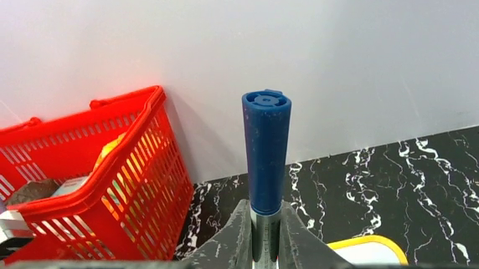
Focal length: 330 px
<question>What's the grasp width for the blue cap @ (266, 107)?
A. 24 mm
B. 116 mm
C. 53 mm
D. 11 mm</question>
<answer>D. 11 mm</answer>
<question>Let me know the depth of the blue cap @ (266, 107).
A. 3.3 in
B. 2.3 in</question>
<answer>A. 3.3 in</answer>
